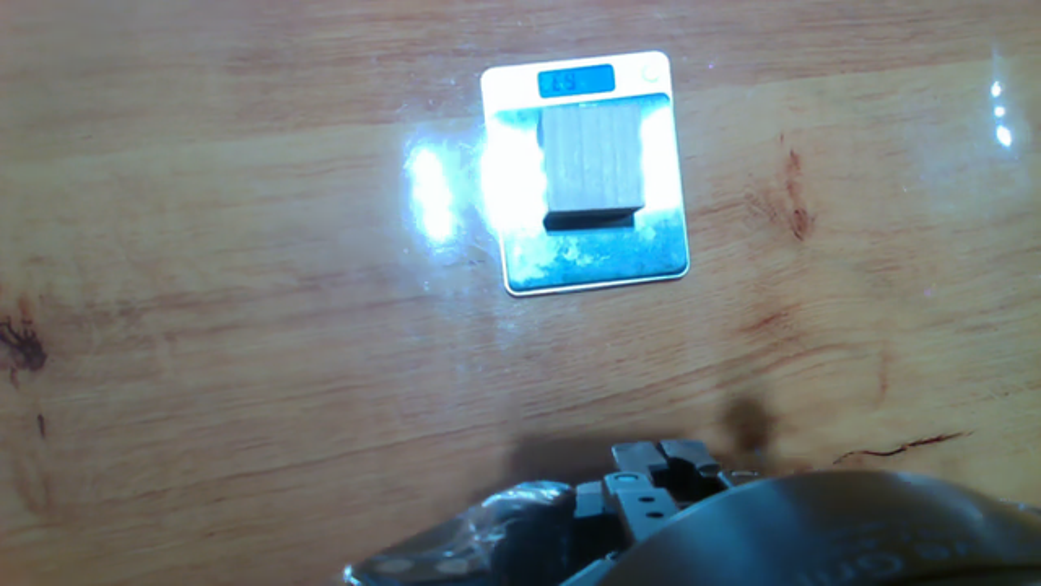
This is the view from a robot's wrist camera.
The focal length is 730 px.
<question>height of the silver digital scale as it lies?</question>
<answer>It stands 69 mm high.</answer>
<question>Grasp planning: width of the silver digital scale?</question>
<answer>112 mm</answer>
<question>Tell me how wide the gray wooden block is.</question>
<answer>Around 46 mm, I'd say.</answer>
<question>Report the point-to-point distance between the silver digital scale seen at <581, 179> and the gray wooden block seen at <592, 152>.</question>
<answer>About 14 mm.</answer>
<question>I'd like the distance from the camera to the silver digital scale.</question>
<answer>356 mm or so.</answer>
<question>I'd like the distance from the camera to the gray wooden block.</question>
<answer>Approximately 355 mm.</answer>
